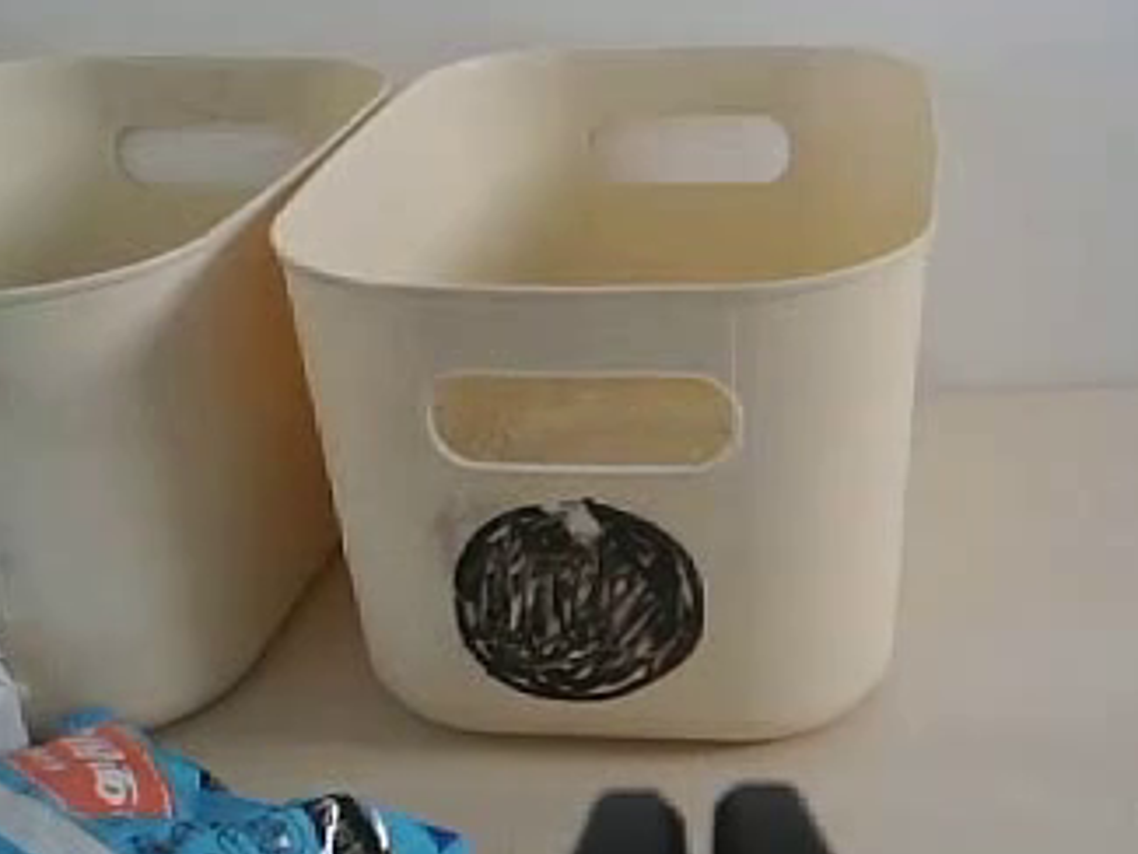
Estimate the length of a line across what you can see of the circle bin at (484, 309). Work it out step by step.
Real size ~ 15.7 cm
Opposite edges: (313, 393), (912, 393)
Size in the image = 912 - 313 = 599 px
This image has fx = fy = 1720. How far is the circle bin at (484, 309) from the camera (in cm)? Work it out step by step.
Depth = focal length * real size / size in the image = 1720 * 15.7 / 599 = 45.1 cm
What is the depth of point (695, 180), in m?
0.645
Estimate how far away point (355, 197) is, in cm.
51.8
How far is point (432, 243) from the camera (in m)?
0.584
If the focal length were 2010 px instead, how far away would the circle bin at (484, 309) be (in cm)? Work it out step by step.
Depth = focal length * real size / size in the image = 2010 * 15.7 / 599 = 52.7 cm
